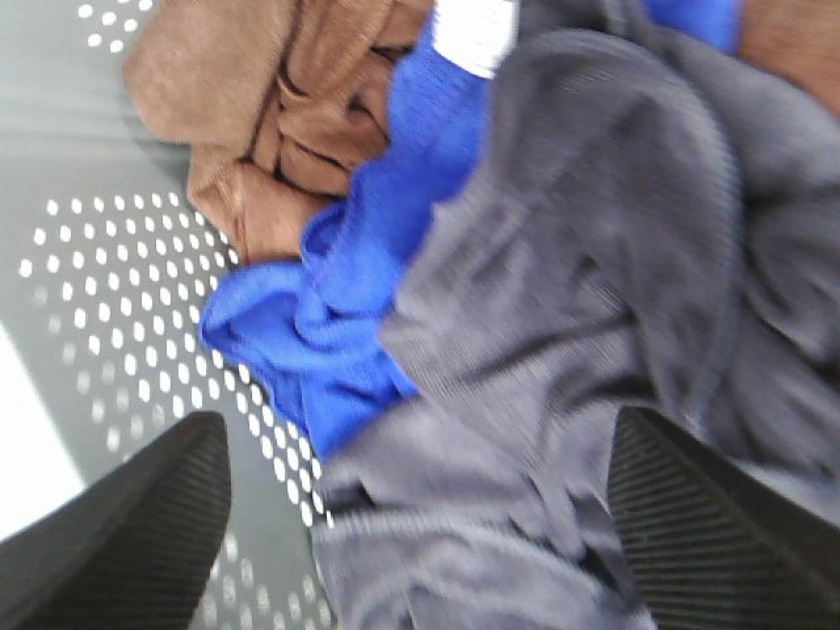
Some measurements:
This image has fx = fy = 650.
[INFO] the small white tag offset left or right of the fingertips: Right: 2.0cm
[INFO] the blue cloth located at (x=298, y=322) or the brown cloth located at (x=272, y=85) nearest fingertips: The blue cloth
[INFO] the small white tag approach depth from the gripper tips: 12.0cm
